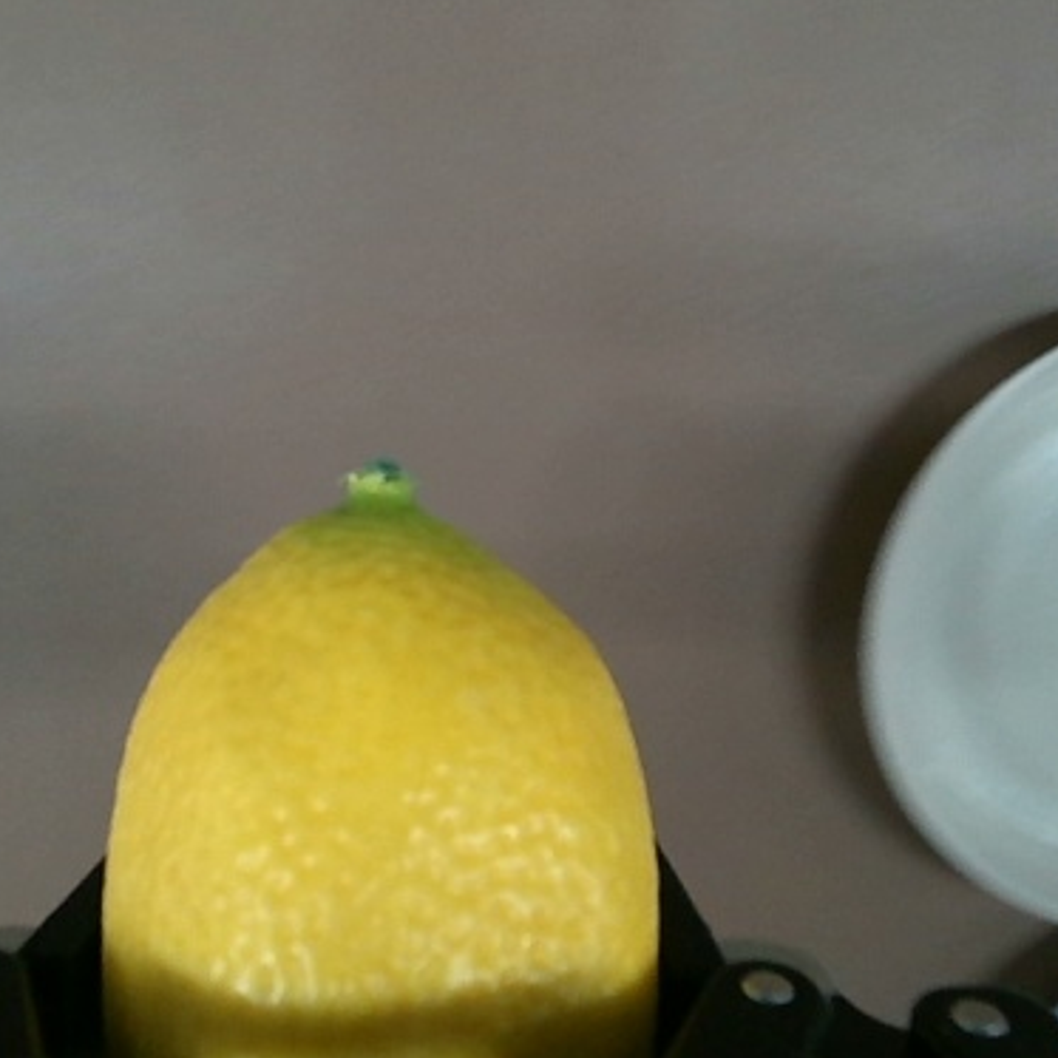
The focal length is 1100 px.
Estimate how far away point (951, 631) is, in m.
0.34
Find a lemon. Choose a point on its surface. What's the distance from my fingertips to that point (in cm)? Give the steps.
Where the fingertips would meet: pixel (393, 898), depth ≈ 16.4 cm
Lemon: pixel (381, 894), depth ≈ 10.1 cm
Forward = object depth - fingertip depth = 10.1 - 16.4 = -6.3 cm
Right of the fingertips ≈ 0.3 cm
Down from the fingertips ≈ -2.4 cm
Straight-line distance = √(forward² + right² + down²) = √((-6.3)² + 0.3² + (-2.4)²) = 6.7 cm
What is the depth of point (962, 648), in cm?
33.7
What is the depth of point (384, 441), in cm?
33.9
